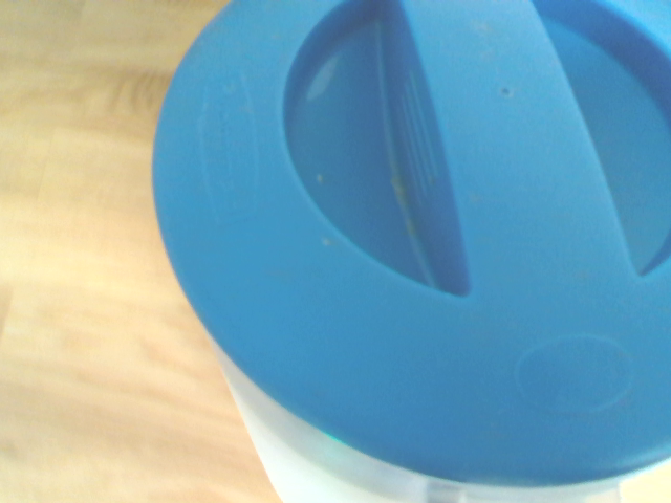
(1) Can you tell how far the surface at (96, 214) is from the camera? Roughly is fine. Spell it out.
Solution: four hundred eight millimetres
(2) What's the camera depth reading for the surface at (70, 114)? Roughly is fine. Spell it out.
Solution: four hundred nineteen millimetres
(3) what is distance of the surface at (4, 383) to the camera
Roughly is fine. Spell it out.
Solution: three hundred ninety millimetres
(4) How far away from the viewer does the surface at (3, 377) sit? Roughly is fine. Spell it out.
Solution: three hundred ninety-one millimetres
